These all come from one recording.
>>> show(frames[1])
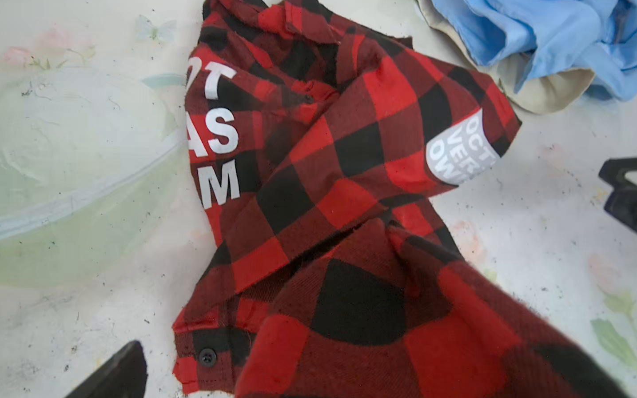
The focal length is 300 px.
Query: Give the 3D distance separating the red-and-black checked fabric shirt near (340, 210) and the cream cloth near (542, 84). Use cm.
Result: 36.1 cm
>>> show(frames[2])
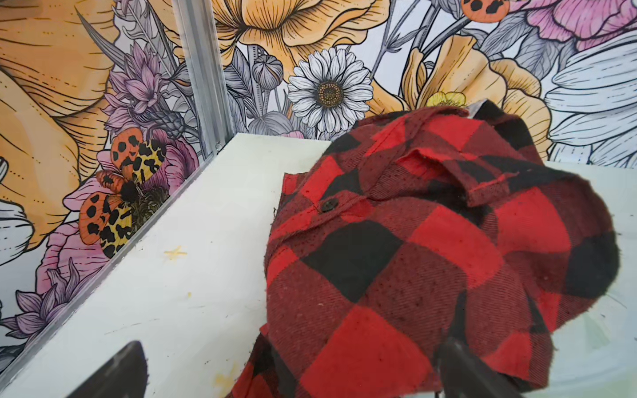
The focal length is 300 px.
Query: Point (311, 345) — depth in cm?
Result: 12.9 cm
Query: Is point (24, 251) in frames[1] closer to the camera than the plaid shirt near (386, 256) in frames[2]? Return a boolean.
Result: False
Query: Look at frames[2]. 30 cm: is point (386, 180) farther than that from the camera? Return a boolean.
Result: False
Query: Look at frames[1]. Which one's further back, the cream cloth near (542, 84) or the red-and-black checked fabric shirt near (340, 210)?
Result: The cream cloth
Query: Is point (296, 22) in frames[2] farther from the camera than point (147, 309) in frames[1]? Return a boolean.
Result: True
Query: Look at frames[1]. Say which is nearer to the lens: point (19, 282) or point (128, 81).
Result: Point (19, 282)
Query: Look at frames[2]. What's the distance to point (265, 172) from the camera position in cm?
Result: 39.8 cm
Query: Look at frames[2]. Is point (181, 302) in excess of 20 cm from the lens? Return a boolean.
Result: True
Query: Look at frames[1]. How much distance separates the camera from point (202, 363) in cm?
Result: 20.9 cm
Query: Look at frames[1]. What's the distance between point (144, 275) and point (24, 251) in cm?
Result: 9.2 cm
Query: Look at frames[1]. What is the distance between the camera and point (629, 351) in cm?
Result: 31.9 cm
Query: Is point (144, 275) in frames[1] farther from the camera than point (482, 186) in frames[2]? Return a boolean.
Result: True
